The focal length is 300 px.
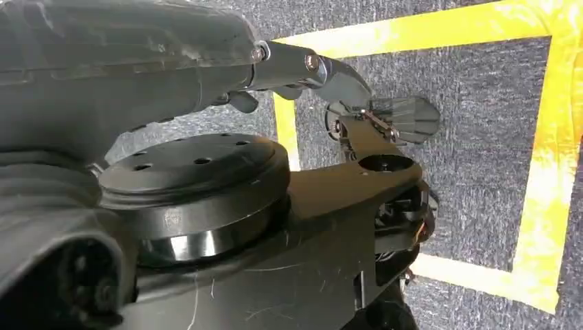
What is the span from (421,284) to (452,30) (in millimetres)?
467

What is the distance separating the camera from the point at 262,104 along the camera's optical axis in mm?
641

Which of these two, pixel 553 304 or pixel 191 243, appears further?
pixel 553 304

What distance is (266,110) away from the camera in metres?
0.644

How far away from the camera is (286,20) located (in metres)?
0.558

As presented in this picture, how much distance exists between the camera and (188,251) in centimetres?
12.4

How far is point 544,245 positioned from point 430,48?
1.199ft

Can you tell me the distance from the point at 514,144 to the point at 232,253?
1.594ft

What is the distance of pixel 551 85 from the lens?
0.407 m

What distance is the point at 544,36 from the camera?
1.300 feet

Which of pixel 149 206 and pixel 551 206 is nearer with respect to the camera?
pixel 149 206

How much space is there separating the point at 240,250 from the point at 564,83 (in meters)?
0.499

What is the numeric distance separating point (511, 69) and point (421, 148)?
0.169 metres

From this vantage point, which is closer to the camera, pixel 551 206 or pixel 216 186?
pixel 216 186

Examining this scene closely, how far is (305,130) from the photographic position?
2.034 feet

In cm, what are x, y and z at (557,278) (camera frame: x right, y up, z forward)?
(42.3, -18.1, 47.1)

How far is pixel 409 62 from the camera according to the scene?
48.3cm

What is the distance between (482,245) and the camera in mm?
511

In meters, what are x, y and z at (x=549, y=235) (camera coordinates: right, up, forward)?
(0.400, -0.109, 0.460)

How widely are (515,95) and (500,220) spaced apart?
204mm

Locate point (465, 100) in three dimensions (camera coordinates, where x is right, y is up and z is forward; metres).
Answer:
(0.266, 0.104, 0.461)
